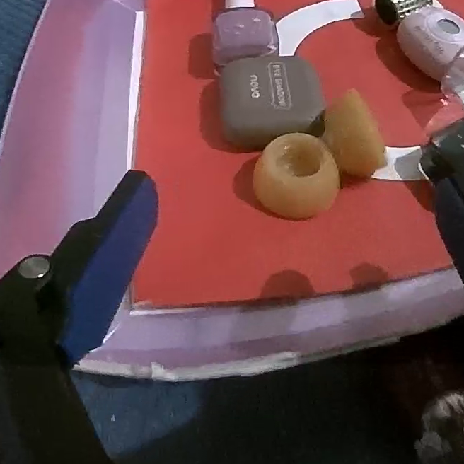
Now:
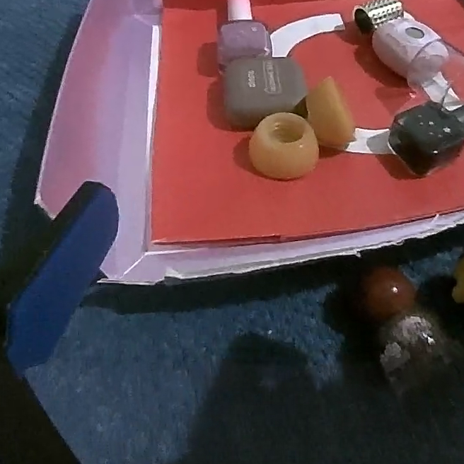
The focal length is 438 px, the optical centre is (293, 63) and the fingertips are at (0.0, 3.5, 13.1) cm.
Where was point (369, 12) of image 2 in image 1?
out of view
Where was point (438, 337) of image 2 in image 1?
out of view
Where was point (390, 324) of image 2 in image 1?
[427, 407]
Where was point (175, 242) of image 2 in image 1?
[163, 306]
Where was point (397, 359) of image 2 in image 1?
[436, 451]
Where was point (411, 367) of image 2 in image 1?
[448, 453]
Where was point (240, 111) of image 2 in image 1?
[241, 129]
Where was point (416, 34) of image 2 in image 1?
[451, 28]
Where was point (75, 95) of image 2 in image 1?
[35, 103]
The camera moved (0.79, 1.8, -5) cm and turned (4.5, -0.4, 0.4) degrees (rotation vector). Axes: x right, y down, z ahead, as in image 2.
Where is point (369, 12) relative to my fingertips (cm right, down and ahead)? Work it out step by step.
In image 1: out of view, so can't triangulate
Depth ≈ 30.7 cm
Right of the camera = (x − centre x) × depth ÷ focal length = (369 − 293) × 30.7 ÷ 438 = 5.3 cm
Down from the camera = (y − centre y) × depth ÷ focal length = (12 − 63) × 30.7 ÷ 438 = -3.6 cm
Offset = (right, down, depth) − fingertips = (5.3, -3.6, 30.7) − (0.0, 3.5, 13.1) = (5.3, -7.1, 17.6) cm
Between the fingers? no
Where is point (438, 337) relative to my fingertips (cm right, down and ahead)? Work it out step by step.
In image 1: out of view, so can't triangulate
Depth ≈ 13.6 cm
Right of the camera ≈ 5.5 cm
Down from the camera ≈ 10.4 cm
Offset = (right, down, depth) − fingertips = (5.5, 10.4, 13.6) − (0.0, 3.5, 13.1) = (5.5, 6.9, 0.5) cm
Between the fingers? no
